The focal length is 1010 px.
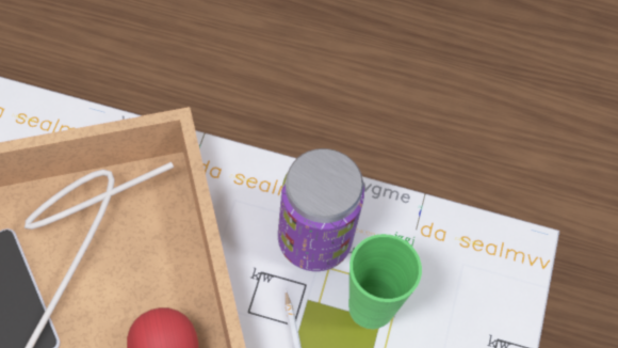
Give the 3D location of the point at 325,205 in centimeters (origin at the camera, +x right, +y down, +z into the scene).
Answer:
(1.6, 3.0, 96.2)

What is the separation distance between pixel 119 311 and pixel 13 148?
200 mm

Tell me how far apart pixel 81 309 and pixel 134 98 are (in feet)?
3.758

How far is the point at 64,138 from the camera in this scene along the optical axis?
1.047 m

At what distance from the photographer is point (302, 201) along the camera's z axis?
3.157 ft

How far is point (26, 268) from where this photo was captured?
1047 mm

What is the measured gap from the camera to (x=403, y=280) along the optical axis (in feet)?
3.338

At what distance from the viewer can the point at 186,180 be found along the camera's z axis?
111.3 cm

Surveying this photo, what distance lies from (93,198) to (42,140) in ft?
0.259

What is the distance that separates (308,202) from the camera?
0.962m

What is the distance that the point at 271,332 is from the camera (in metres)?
1.044

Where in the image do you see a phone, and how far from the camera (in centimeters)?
[2, 300], 102.9 centimeters

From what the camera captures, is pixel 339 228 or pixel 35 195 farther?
pixel 35 195

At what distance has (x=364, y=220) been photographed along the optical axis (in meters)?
1.109

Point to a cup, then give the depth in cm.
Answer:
(381, 278), 105.0 cm

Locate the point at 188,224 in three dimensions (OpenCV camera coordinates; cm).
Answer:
(-13.1, 5.5, 109.0)

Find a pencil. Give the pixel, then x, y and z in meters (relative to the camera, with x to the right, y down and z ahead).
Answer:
(293, 332), at (-0.016, 0.163, 1.037)

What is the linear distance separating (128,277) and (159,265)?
1.35 inches
